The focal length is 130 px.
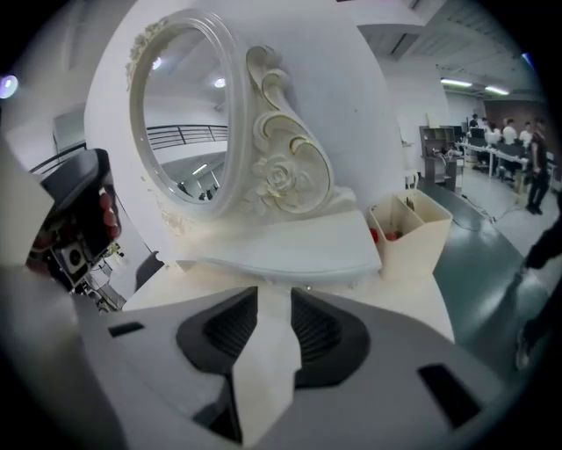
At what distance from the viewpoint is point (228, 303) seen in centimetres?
7.2

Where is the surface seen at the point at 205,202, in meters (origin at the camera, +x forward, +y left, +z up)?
(0.351, 0.207, 0.062)

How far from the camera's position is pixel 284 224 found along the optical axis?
0.282 metres

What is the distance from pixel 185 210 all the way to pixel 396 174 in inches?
22.17

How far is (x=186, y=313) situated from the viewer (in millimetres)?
52

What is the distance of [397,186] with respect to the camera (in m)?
0.198

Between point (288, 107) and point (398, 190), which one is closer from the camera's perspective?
point (288, 107)

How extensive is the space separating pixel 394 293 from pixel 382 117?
28.9cm

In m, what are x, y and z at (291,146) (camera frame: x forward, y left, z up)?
(0.200, -0.021, 0.129)

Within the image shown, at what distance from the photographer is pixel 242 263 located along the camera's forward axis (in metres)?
0.215

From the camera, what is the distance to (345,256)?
149 mm

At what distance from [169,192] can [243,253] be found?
1.337 feet

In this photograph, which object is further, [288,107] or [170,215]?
[170,215]

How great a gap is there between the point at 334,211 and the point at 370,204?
0.258 ft

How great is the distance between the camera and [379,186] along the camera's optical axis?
0.209 meters

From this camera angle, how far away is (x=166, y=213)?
46.6 centimetres

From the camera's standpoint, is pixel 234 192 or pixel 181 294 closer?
pixel 234 192

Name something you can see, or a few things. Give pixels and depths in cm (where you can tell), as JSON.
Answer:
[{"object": "pale divided box", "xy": [413, 232]}, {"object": "low raised shelf", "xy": [290, 250], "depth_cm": 20.0}]
